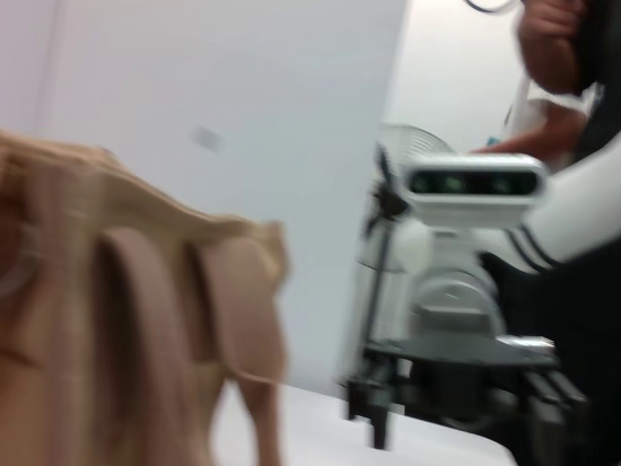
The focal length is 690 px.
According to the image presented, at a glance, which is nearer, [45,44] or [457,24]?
[45,44]

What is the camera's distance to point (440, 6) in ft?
7.225

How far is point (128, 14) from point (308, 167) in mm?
278

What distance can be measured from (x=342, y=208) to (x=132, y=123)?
27.2 cm

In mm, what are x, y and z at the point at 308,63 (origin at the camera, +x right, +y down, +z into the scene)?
(-2, -201, 815)

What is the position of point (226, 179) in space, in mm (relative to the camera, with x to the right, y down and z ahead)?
(-102, -64, 832)

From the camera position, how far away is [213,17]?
81.2cm

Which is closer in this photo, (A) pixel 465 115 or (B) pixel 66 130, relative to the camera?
(B) pixel 66 130

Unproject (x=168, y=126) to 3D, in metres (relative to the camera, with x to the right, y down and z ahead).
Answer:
(-0.170, -0.128, 0.828)

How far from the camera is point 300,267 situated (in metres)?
0.840

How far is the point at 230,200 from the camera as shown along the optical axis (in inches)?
32.84

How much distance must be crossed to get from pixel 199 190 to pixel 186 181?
18mm

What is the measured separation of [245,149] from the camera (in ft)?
2.716

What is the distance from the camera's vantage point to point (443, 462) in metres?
0.728

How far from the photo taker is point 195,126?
82.7 centimetres

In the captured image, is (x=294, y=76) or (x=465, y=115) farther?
(x=465, y=115)

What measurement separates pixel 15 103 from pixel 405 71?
5.322ft

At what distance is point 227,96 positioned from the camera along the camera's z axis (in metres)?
0.822

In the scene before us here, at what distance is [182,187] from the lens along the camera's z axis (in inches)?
32.84

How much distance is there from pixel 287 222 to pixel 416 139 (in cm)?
148.9

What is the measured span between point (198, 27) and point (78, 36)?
14.2 cm
